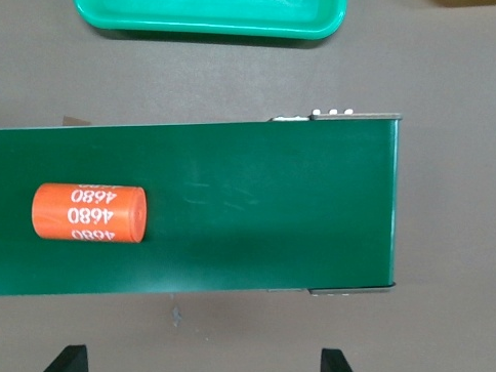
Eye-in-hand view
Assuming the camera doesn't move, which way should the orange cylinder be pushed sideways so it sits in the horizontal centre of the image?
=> right
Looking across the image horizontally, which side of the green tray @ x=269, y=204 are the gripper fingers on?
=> left
